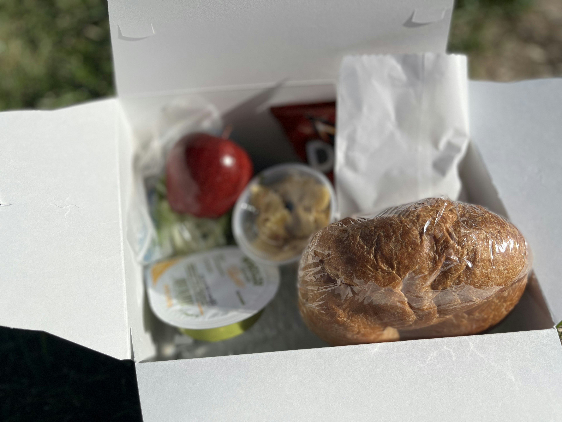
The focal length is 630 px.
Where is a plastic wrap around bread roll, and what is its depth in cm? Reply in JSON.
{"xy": [411, 274], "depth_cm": 35.3}
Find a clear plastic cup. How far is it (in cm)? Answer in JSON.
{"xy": [251, 213], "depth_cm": 48.7}
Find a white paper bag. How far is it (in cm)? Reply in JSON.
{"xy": [399, 129], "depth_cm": 45.6}
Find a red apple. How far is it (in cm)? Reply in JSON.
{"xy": [206, 175], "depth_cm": 47.2}
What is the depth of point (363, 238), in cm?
35.9
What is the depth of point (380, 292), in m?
0.361
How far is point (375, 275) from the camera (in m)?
0.355
